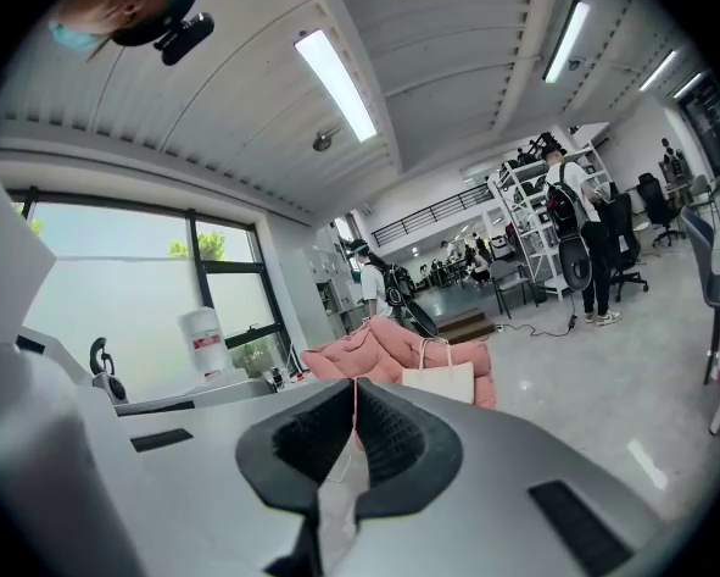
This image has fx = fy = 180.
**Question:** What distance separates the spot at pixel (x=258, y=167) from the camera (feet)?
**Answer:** 6.0 feet

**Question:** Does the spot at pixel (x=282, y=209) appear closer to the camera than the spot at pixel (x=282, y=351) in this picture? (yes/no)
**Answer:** No

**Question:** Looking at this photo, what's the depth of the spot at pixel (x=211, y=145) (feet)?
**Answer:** 4.1 feet

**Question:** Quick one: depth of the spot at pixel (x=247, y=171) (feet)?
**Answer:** 5.9 feet

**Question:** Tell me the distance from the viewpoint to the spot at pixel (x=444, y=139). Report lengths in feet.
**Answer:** 7.8 feet

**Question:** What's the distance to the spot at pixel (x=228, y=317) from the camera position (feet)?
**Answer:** 5.6 feet

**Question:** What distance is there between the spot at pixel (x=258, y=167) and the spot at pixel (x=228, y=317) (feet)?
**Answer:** 5.9 feet

